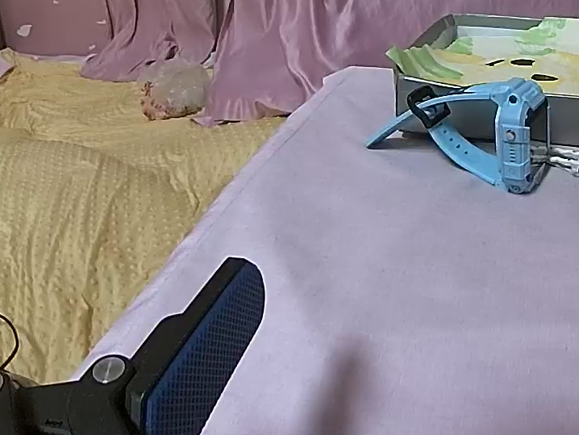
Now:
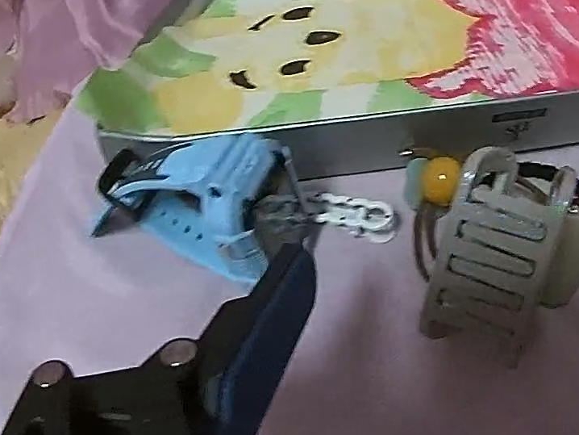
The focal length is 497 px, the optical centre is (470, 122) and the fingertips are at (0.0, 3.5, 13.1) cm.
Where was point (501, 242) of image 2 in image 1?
out of view
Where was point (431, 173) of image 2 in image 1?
out of view
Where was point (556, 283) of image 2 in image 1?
out of view
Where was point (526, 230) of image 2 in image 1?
out of view
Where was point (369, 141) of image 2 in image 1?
out of view
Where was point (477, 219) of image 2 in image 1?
out of view
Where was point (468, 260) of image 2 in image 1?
out of view
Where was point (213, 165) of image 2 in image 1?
[514, 89]
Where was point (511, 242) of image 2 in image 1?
out of view
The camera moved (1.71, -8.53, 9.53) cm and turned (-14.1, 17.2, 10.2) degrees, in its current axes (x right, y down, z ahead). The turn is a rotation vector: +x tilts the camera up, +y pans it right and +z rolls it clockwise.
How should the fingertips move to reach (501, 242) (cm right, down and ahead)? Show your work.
Same point in image 1: out of view, so can't triangulate
Depth by eye ≈ 12.5 cm
Right of the camera = (x - centre x) × depth / focal length = (501 - 470) × 12.5 / 497 = 0.8 cm
Down from the camera = (y - centre y) × depth / focal length = (242 - 122) × 12.5 / 497 = 3.0 cm
From the fingertips = (right, down, depth) - fingertips = (0.8, 3.0, 12.5) - (0.0, 3.5, 13.1) = (0.8, -0.5, -0.6) cm
Would closing now pinch that exact spot? yes
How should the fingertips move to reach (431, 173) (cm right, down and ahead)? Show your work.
Same point in image 1: out of view, so can't triangulate
Depth by eye ≈ 18.2 cm
Right of the camera = (x - centre x) × depth / focal length = (431 - 470) × 18.2 / 497 = -1.4 cm
Down from the camera = (y - centre y) × depth / focal length = (173 - 122) × 18.2 / 497 = 1.9 cm
From the fingertips = (right, down, depth) - fingertips = (-1.4, 1.9, 18.2) - (0.0, 3.5, 13.1) = (-1.4, -1.6, 5.1) cm
Would closing now pinch that exact spot? no
